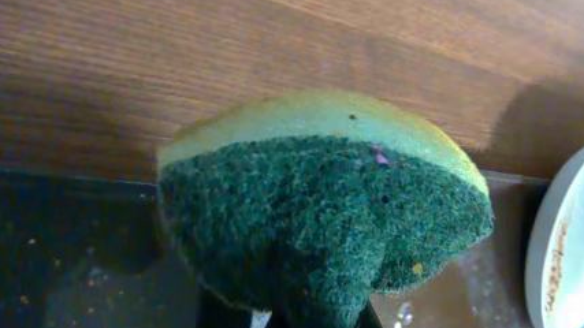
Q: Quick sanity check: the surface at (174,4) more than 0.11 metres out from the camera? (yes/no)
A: Yes.
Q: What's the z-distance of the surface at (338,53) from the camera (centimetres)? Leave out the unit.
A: 24.4
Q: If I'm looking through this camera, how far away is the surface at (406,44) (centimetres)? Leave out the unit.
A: 26.8
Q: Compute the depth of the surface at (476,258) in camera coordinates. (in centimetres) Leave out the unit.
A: 30.2
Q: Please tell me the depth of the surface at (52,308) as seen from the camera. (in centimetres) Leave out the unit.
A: 18.0
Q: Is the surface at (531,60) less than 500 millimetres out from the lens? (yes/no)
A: Yes.
